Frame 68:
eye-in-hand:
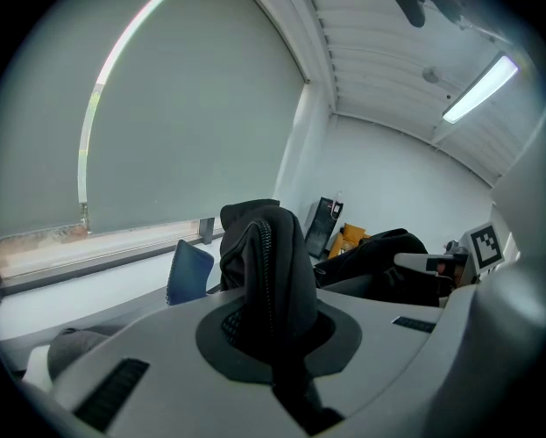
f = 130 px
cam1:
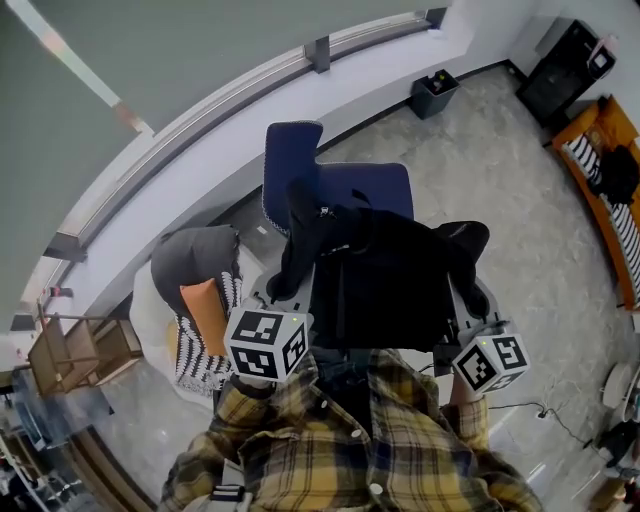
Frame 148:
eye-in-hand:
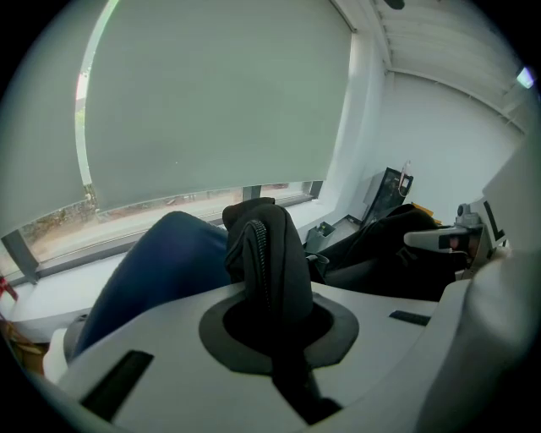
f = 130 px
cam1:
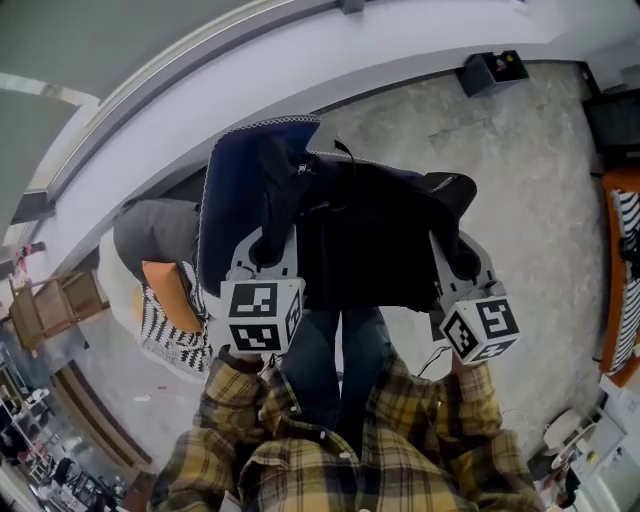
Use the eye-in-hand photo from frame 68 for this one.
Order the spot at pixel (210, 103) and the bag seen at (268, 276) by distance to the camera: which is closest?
The bag seen at (268, 276), it seems.
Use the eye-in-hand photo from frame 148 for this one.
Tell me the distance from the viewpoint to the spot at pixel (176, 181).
I'd estimate 44.0cm.
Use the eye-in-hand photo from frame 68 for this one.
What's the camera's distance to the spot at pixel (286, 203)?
160.5cm from the camera.
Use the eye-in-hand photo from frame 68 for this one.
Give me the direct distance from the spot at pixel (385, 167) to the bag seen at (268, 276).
Somewhere around 259.2cm.
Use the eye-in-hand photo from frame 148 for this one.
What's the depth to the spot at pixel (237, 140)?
Estimated at 52.8cm.
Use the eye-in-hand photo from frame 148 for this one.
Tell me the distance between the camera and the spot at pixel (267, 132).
The spot at pixel (267, 132) sits about 59.5cm away.
